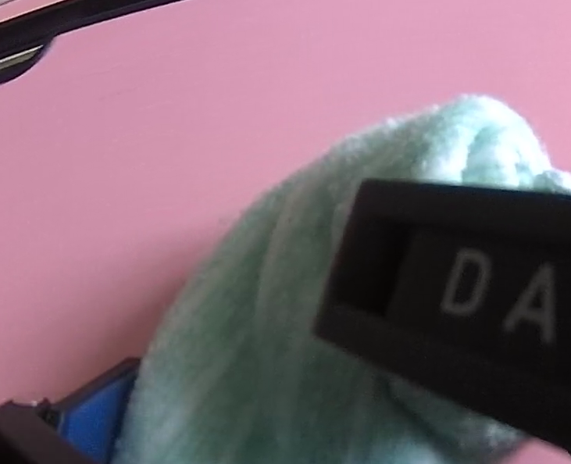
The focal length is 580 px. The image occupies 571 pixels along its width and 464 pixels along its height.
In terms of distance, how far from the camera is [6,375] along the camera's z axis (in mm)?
163

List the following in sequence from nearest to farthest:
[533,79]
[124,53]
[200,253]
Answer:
[200,253] → [533,79] → [124,53]

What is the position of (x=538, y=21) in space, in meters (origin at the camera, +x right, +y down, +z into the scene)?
(0.101, -0.086, 0.209)

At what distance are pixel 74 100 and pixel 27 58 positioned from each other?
0.041 m

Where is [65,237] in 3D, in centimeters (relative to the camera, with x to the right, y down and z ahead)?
(-7.3, 0.2, 18.2)

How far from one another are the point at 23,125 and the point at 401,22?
0.500 feet

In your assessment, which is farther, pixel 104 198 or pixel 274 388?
pixel 104 198

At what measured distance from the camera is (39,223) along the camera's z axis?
186 mm

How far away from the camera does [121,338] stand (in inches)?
6.49

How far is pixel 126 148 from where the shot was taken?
19.6 cm

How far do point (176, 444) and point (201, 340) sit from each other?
0.072ft

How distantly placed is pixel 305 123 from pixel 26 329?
0.371 ft

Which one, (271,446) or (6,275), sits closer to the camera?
(271,446)

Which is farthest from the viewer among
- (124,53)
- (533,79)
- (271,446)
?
(124,53)

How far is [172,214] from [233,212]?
2.0cm

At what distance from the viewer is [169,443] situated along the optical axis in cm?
11.1

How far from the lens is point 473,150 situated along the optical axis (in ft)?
0.334

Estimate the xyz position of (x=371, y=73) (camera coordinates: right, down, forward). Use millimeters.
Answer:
(30, -57, 201)

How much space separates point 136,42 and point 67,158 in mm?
58

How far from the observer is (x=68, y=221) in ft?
0.609

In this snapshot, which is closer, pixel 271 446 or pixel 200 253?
pixel 271 446

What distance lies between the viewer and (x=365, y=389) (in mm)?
99

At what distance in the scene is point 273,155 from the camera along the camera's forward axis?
18.9cm
